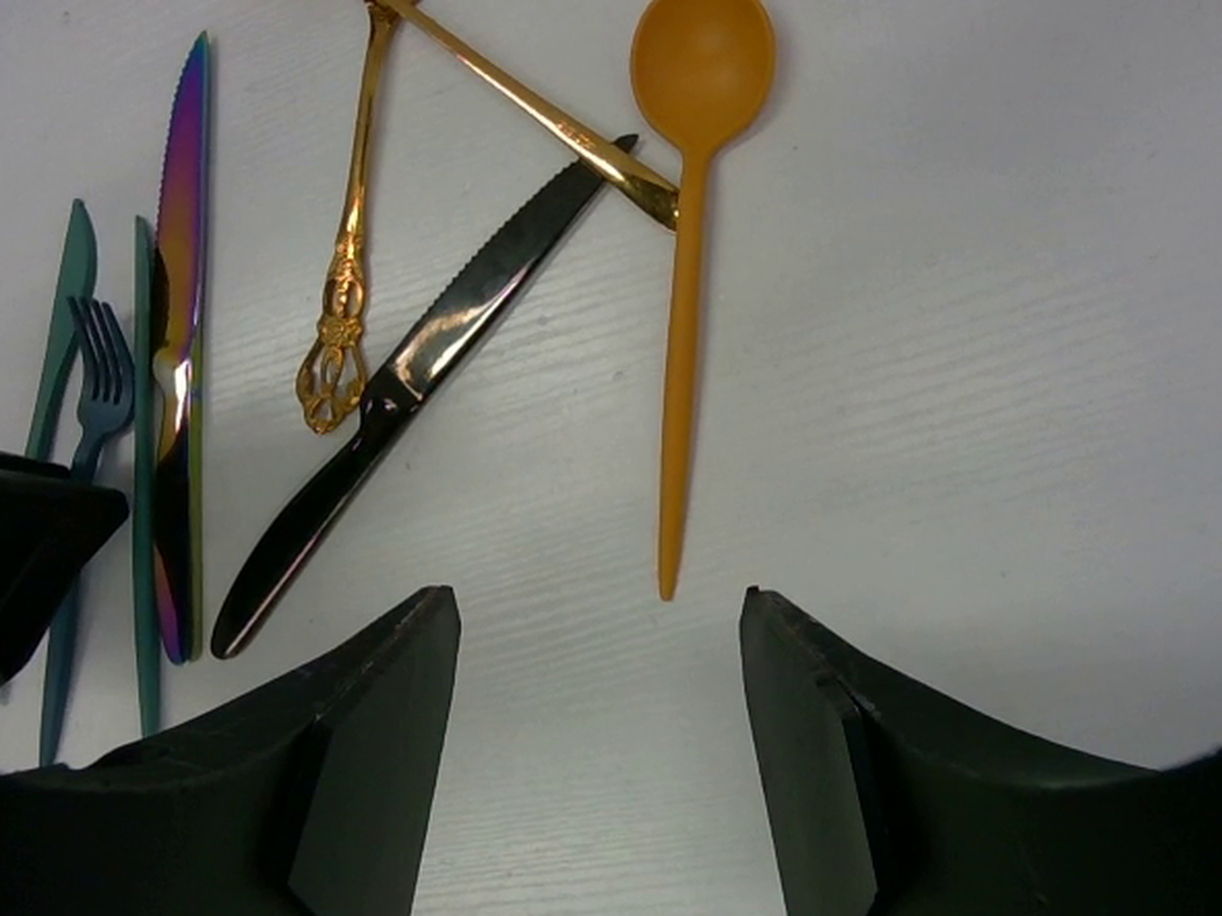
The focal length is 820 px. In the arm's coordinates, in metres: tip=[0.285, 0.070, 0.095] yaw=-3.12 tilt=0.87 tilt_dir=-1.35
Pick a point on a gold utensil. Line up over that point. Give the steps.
Gold utensil: pixel (522, 102)
Going straight down, the gripper lands at: (671, 561)
Offset right in the image: about -0.044 m
Offset up in the image: about 0.139 m
Image right, in the arm's axes = (cos(yaw), sin(yaw)) = (cos(-3.12), sin(-3.12)) = (-1.000, -0.022)
Image up, in the arm's axes = (-sin(yaw), cos(yaw)) = (0.022, -1.000)
Move = offset right * image right + offset up * image up = -0.044 * (-1.000, -0.022) + 0.139 * (0.022, -1.000) = (0.047, -0.138) m
Goal = tip + move = (0.285, 0.070) + (0.047, -0.138) = (0.332, -0.068) m
Distance to move = sqrt(0.047^2 + (-0.138)^2) = 0.146 m
Lined up before the move (within 0.02 m)? 0.146 >= 0.02, so no
